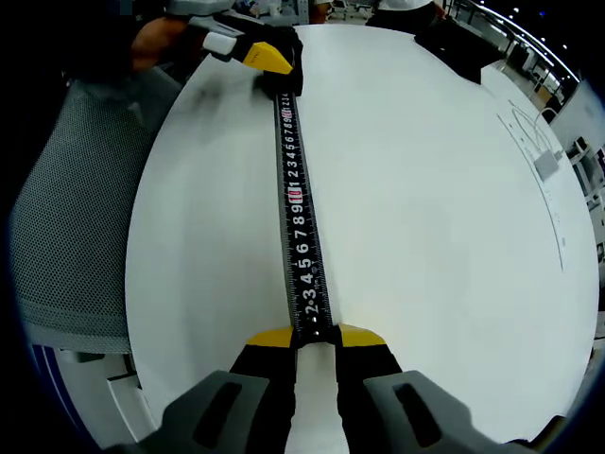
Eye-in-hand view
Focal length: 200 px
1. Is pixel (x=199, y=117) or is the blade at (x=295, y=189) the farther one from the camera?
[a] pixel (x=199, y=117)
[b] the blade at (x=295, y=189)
[a] pixel (x=199, y=117)
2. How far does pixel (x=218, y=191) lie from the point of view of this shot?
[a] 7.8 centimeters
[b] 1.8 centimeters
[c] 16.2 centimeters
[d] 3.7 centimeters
[c] 16.2 centimeters
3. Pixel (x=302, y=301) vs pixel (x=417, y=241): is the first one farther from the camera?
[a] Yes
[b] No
[b] No
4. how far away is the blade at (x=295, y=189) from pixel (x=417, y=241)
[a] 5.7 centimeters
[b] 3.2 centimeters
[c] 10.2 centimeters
[c] 10.2 centimeters
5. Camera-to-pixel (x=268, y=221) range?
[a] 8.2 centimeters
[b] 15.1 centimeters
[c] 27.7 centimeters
[b] 15.1 centimeters
